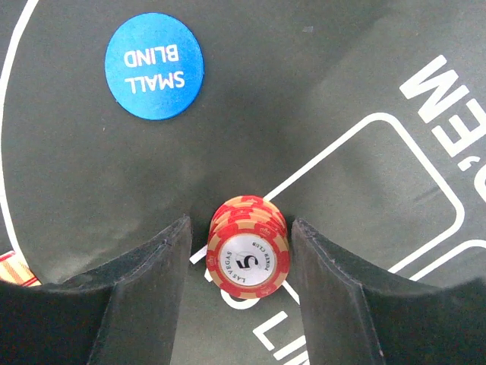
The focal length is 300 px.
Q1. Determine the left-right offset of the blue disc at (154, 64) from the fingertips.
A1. left 4.1 cm

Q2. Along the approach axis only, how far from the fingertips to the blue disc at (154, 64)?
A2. 5.5 cm

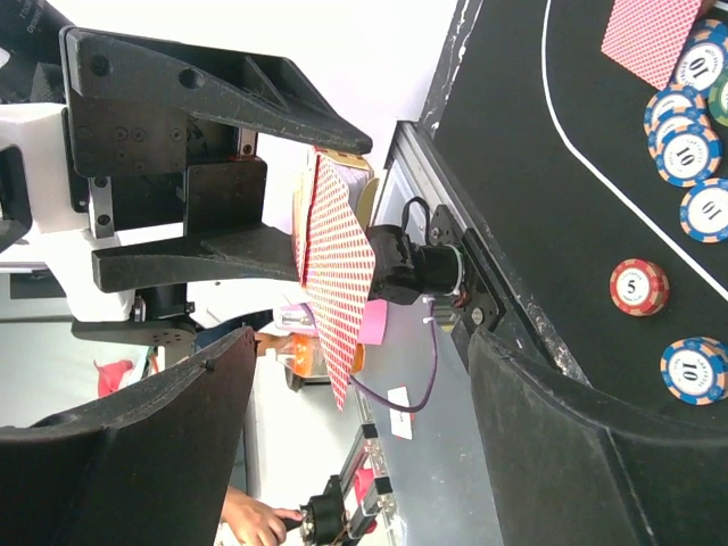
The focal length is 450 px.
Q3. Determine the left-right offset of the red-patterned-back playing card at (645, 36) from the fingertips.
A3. right 19.9 cm

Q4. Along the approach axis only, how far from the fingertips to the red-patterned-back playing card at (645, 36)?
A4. 24.9 cm

